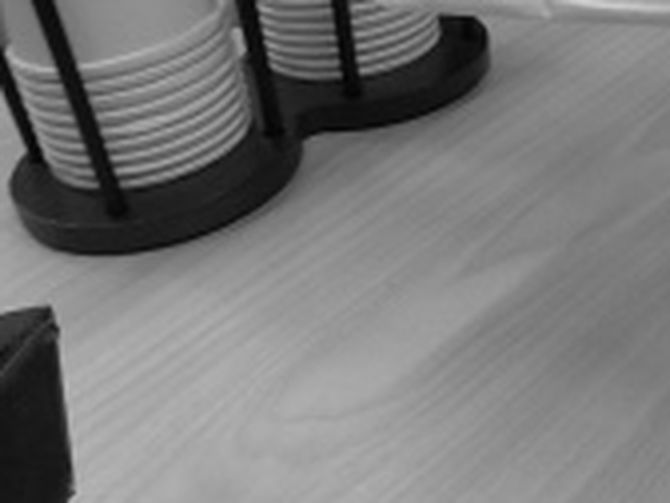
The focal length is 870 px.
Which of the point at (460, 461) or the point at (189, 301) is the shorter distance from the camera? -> That would be the point at (460, 461).
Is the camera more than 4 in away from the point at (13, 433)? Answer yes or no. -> No.
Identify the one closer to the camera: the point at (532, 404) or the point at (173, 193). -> the point at (532, 404)
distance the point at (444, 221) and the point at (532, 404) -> I get 3.3 in.
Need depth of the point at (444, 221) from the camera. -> About 10.7 in from the camera.
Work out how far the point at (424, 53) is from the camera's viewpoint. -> I'd say 13.8 in.
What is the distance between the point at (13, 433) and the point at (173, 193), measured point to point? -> Straight line: 8.2 in.
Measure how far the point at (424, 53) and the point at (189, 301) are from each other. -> ~6.0 in
